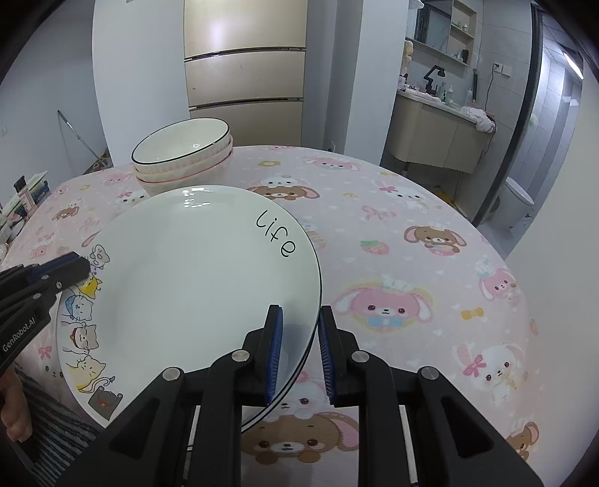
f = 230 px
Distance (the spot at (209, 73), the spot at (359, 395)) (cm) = 111.4
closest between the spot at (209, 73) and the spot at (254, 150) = spot at (254, 150)
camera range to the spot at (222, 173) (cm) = 23.3
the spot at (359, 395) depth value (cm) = 6.3
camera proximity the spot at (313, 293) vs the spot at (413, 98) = spot at (313, 293)
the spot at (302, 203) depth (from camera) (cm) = 27.8
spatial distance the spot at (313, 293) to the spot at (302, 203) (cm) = 17.2
